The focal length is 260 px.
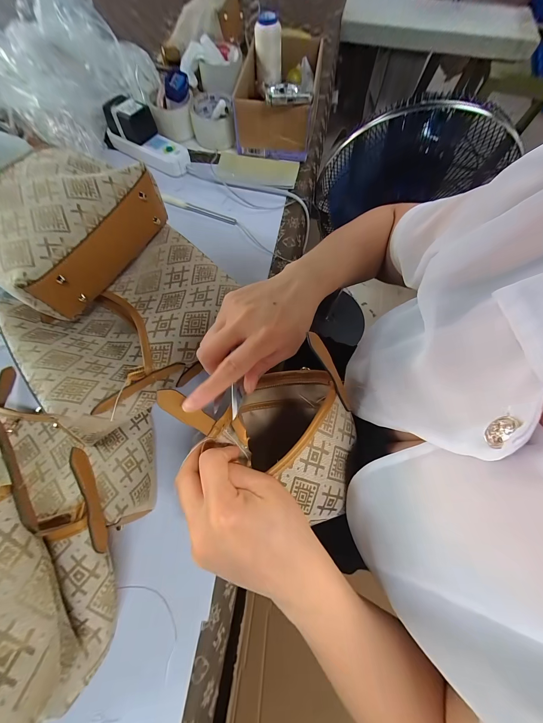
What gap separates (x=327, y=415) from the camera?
235mm

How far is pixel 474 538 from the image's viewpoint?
0.517ft

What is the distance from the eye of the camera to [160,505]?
329 millimetres

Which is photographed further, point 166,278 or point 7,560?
point 166,278

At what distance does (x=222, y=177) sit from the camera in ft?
1.572

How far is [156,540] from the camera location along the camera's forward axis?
1.023ft

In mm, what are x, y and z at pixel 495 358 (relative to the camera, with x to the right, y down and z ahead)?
(156, -2, 180)

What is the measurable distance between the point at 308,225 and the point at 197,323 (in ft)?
1.127

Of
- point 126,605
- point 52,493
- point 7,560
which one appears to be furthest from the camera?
point 126,605

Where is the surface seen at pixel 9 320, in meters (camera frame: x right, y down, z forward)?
(-0.298, -0.046, 0.293)

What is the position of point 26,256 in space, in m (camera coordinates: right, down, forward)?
(-0.235, -0.101, 0.248)

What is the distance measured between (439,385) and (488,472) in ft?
0.219

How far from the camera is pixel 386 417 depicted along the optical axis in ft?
0.740

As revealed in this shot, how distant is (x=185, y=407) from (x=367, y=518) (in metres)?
0.179

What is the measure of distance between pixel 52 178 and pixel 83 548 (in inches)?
14.18

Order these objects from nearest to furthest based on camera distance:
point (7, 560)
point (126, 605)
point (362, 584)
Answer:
point (7, 560) < point (126, 605) < point (362, 584)

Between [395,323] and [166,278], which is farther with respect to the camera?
[166,278]

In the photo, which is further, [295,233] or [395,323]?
[295,233]

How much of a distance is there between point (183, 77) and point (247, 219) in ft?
0.957

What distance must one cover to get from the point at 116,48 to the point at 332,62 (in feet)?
1.507

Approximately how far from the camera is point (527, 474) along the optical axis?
0.471 ft

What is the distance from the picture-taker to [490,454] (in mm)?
154

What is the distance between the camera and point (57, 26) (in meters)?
0.452
